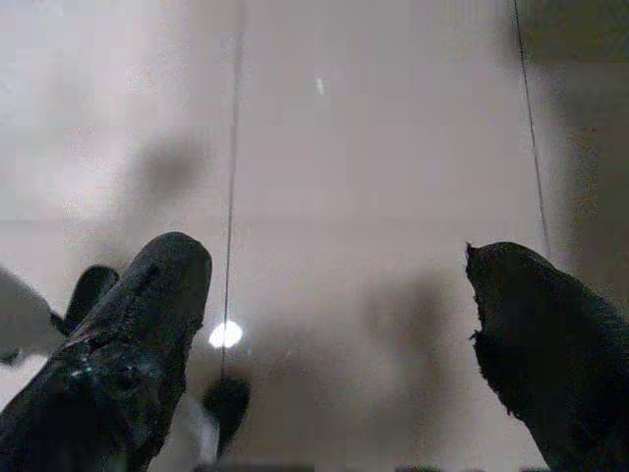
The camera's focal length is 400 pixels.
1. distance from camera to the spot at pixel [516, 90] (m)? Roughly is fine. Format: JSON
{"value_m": 0.81}
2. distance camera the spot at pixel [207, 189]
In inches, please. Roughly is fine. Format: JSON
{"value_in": 28}
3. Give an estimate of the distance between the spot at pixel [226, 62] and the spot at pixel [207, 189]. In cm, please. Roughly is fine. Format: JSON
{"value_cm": 27}
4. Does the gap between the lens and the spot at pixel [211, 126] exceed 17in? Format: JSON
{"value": true}
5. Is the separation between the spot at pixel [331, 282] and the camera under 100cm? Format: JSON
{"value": true}
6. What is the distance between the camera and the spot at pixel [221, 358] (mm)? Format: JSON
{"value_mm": 659}
